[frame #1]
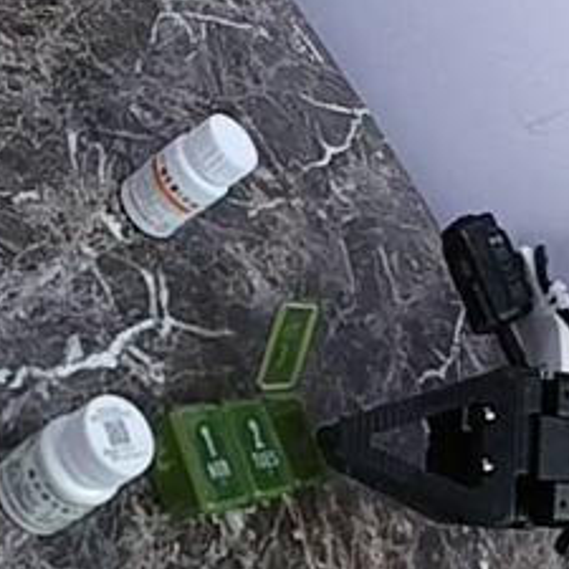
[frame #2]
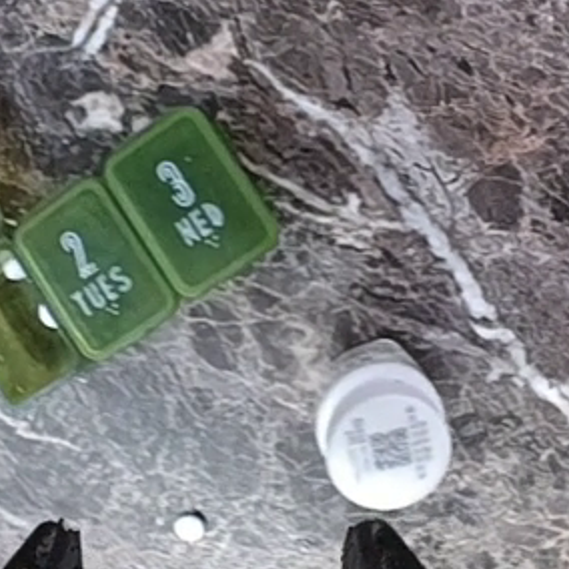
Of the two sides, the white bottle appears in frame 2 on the right.
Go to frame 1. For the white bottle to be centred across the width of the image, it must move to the right.
